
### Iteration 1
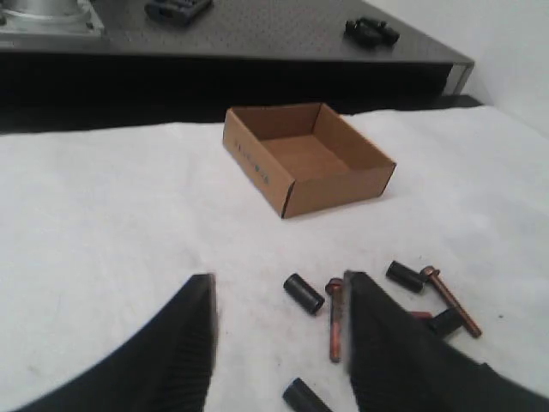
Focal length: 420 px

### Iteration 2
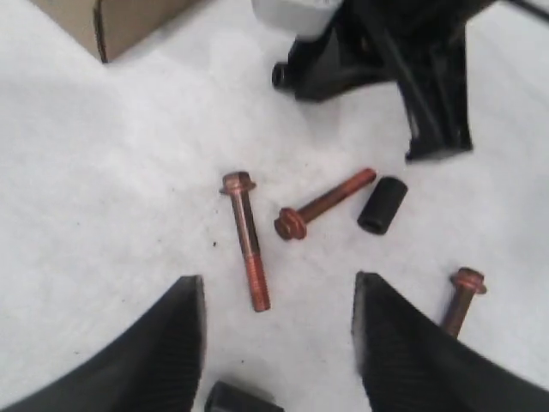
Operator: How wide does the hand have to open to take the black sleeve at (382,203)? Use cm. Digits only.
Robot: 1.7
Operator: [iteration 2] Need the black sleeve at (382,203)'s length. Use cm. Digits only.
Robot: 3.3
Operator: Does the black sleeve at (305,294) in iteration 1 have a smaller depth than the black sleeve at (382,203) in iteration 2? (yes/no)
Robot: No.
